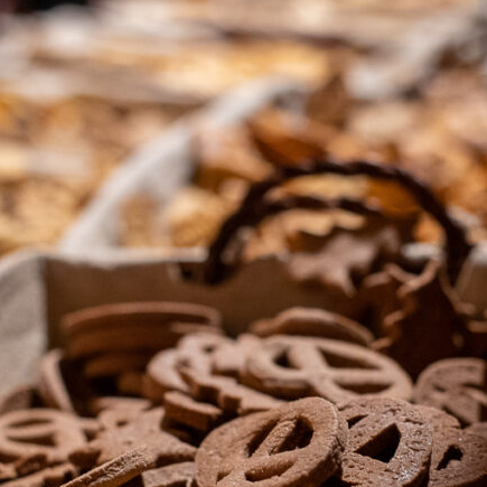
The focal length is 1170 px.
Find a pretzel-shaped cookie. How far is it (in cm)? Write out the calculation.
Position in the image: (322, 370)
Edge pixels: (246, 362), (409, 377)
Span in pixels = √((409 - 246)² + (377 - 362)²) = 164 px
Actual span ≈ 6.8 cm
Depth = focal length · actual span / span in pixels = 1170 · 6.8 / 164 = 48.5 cm
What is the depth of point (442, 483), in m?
0.39
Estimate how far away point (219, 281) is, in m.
0.61
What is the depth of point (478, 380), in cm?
49.5
